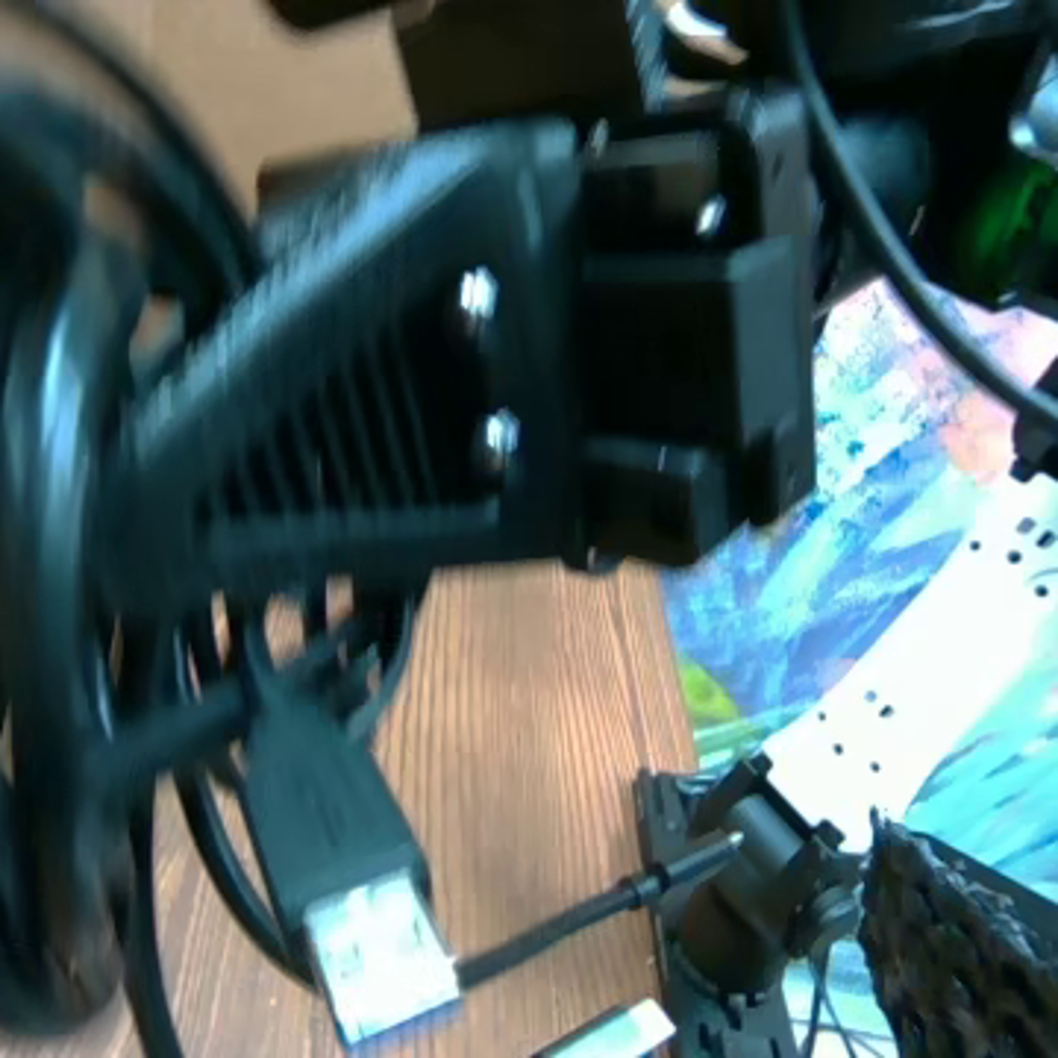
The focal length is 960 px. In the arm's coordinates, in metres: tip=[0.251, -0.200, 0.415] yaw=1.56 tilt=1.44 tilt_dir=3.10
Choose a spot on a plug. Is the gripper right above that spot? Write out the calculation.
Plug: at (330, 827)
Where the gripper would land: (404, 867)
Offset right in the image ~ -0.008 m
Offset up in the image ~ 0.005 m
Image right, in the arm's axes = (cos(yaw), sin(yaw)) = (cos(1.56), sin(1.56)) = (0.011, 1.000)
Image up, in the arm's axes = (-sin(yaw), cos(yaw)) = (-1.000, 0.011)
Move = offset right * image right + offset up * image up = -0.008 * (0.011, 1.000) + 0.005 * (-1.000, 0.011) = (-0.005, -0.008) m
New position = tip + move = (0.251, -0.200) + (-0.005, -0.008) = (0.246, -0.208) m
Distance to move = sqrt((-0.005)**2 + (-0.008)**2) = 0.009 m
Lined up (within 0.02 m)? 0.009 < 0.02, so yes
